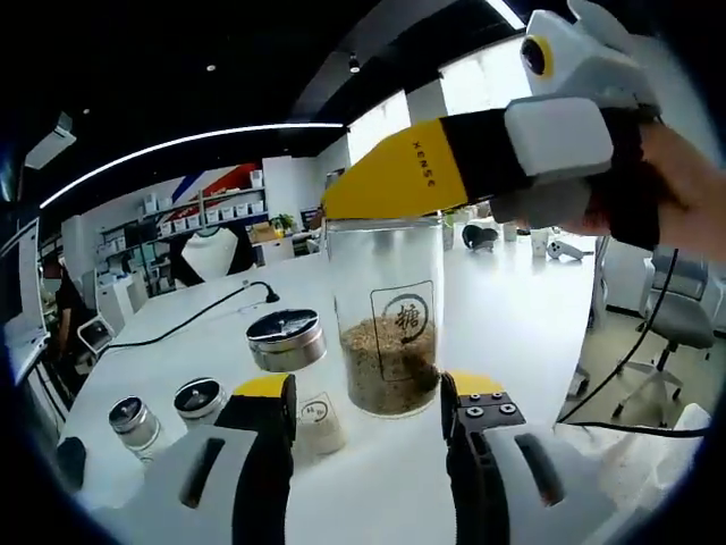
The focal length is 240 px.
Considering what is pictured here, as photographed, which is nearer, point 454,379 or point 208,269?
point 454,379

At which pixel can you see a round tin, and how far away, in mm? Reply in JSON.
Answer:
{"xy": [285, 340], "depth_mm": 130}

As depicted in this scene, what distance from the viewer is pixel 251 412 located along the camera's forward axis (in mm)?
70

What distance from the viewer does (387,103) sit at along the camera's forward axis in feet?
9.72

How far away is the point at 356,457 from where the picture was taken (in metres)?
0.15

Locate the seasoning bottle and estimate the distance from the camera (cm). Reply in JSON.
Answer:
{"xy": [386, 318], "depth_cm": 9.1}

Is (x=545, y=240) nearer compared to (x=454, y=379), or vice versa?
(x=454, y=379)

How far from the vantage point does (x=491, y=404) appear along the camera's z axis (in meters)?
0.07

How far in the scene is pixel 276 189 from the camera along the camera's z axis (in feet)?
15.14

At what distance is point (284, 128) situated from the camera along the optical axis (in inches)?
151.87

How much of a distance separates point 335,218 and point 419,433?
192mm

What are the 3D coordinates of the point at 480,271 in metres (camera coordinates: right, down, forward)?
(0.286, 0.005, 0.577)

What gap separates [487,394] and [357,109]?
4316 mm

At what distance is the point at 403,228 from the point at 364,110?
410.8 cm

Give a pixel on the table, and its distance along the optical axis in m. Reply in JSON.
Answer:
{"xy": [511, 307], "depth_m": 0.363}

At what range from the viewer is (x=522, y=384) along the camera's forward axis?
0.19m

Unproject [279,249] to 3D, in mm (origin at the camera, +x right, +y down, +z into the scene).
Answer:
(-1093, -249, 2711)

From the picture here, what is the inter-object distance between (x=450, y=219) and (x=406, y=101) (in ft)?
8.71

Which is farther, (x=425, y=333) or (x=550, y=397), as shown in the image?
(x=550, y=397)

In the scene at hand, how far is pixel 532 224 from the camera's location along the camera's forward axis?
66mm
